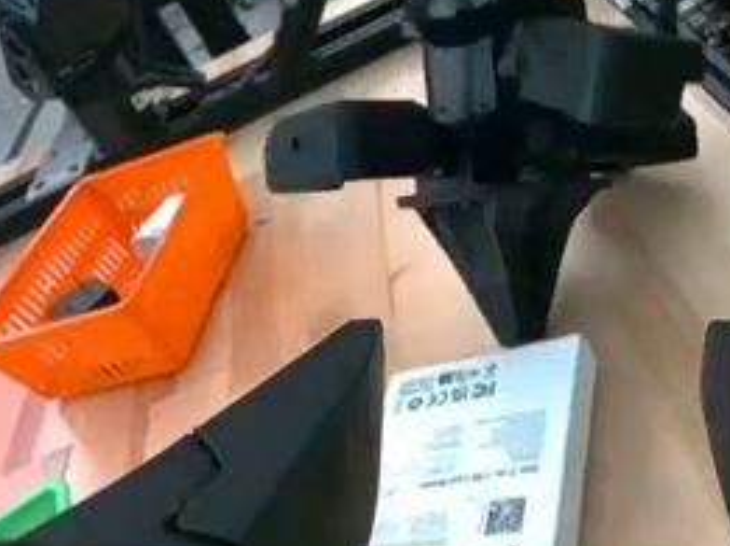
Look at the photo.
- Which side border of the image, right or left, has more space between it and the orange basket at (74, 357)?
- Right
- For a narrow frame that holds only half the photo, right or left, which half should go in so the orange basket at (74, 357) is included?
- Left
